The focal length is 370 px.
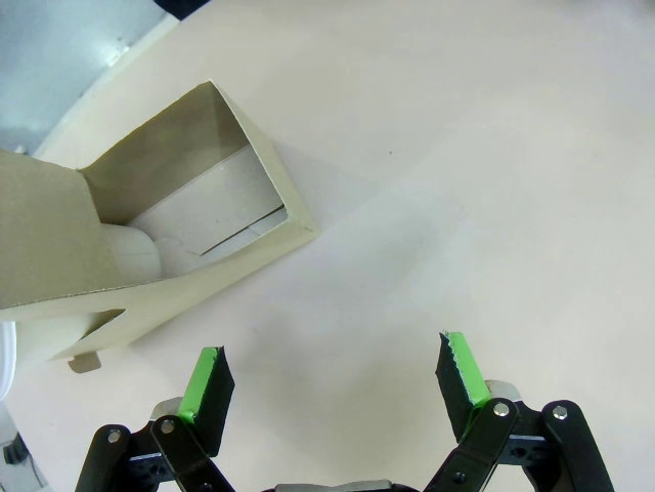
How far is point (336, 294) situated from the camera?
9.49 inches

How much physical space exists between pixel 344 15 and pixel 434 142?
0.130m

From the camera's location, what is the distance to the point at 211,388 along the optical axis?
118 mm

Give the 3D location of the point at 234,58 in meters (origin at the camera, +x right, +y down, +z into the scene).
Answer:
(-0.075, -0.155, 0.267)

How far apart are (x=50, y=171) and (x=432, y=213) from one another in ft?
0.735

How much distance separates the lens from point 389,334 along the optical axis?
9.21 inches

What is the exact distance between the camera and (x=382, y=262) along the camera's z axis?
0.238 meters

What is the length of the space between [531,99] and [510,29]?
0.222 ft

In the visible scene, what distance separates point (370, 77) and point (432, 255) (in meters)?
0.135

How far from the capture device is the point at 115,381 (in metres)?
0.260

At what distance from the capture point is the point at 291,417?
0.782ft

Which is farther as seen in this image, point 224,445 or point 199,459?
point 224,445

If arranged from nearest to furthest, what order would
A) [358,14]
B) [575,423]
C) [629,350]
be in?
[575,423], [629,350], [358,14]

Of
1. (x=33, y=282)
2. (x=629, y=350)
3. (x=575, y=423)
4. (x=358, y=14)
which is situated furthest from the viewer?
(x=358, y=14)

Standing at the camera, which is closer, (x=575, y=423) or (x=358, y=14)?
(x=575, y=423)

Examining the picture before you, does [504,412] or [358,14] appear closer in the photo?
[504,412]

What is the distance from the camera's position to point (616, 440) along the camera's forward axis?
0.656 ft

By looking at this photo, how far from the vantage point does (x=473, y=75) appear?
0.783 ft

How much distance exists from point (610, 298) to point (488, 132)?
15.1 centimetres

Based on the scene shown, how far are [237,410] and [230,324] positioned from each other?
0.063 metres

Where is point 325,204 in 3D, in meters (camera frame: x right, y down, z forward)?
(-0.001, -0.031, 0.247)

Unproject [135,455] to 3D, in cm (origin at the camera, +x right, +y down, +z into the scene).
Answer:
(-5.6, 5.9, 8.6)

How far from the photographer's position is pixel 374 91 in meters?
0.248
